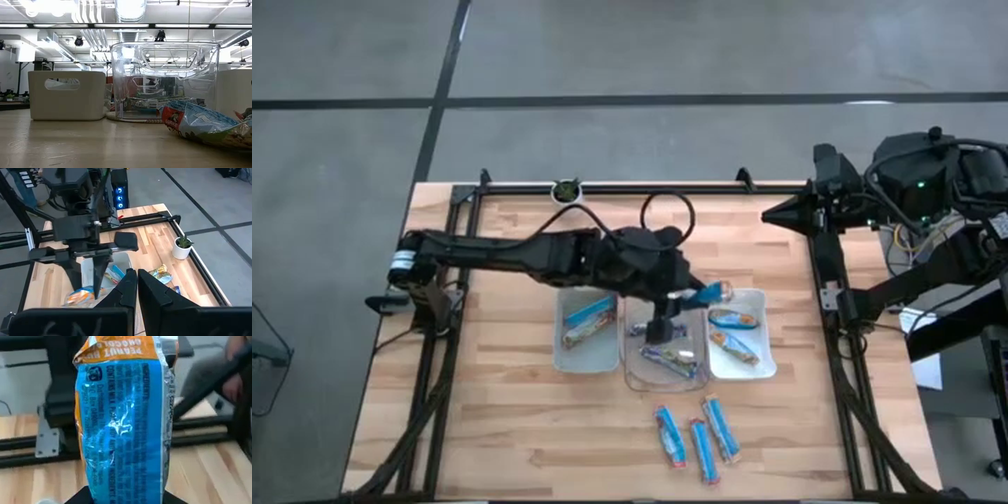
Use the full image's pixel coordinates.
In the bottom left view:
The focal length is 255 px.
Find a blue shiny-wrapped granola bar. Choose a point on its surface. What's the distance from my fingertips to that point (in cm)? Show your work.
Where the fingertips would meet: pixel (123, 497), depth ≈ 11.0 cm
Blue shiny-wrapped granola bar: pixel (122, 443), depth ≈ 8.1 cm
Ahead = object depth − fingertip depth = 8.1 − 11.0 = -2.9 cm
Right of the fingertips ≈ -0.3 cm
Down from the fingertips ≈ -2.2 cm
Total distance = √(ahead² + right² + down²) = √((-2.9)² + (-0.3)² + (-2.2)²) = 3.7 cm
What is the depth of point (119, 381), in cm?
7.7
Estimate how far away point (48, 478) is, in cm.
52.2
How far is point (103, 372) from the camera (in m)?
0.076
